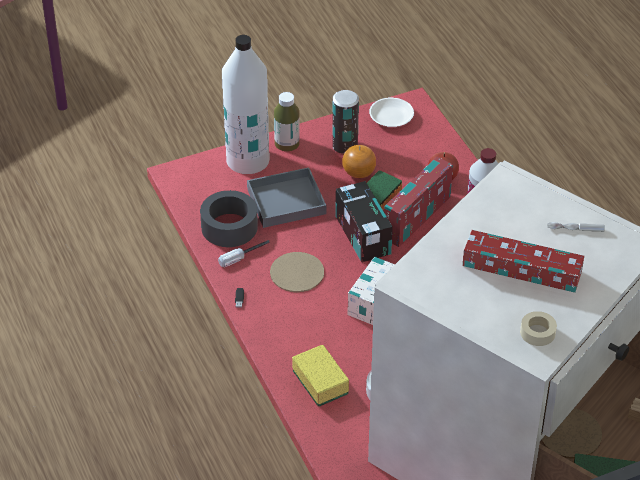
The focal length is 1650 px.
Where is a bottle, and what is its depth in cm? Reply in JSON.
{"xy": [286, 123], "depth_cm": 334.8}
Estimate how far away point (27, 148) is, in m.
4.415
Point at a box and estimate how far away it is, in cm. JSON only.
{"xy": [523, 261], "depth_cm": 252.2}
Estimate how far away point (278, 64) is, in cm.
466.7
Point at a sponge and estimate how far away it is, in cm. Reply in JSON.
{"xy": [320, 375], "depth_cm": 292.5}
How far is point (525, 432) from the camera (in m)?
2.503
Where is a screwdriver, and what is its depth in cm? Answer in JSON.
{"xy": [237, 255], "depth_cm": 316.3}
